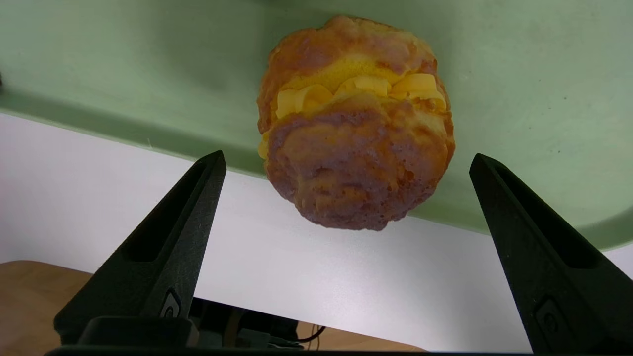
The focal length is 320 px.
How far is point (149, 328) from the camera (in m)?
0.061
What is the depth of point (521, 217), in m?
0.093
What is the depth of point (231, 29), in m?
0.135
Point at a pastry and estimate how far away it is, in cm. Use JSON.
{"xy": [353, 133], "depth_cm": 9.6}
